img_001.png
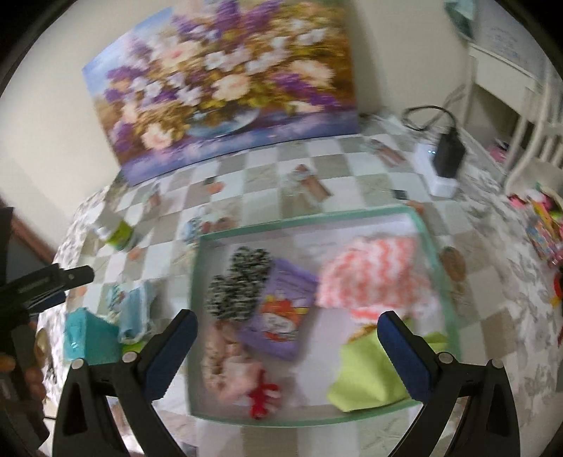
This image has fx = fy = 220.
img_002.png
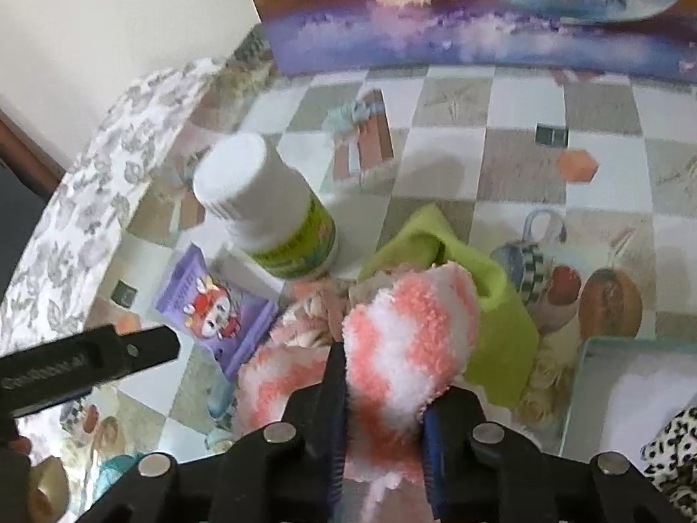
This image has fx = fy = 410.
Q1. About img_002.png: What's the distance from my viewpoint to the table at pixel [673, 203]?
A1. 0.228 m.

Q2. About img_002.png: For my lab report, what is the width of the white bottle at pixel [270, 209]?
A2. 0.058 m.

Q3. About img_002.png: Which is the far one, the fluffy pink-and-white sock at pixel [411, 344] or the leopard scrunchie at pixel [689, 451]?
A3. The leopard scrunchie.

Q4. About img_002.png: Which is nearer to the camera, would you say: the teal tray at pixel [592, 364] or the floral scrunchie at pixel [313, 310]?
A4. The teal tray.

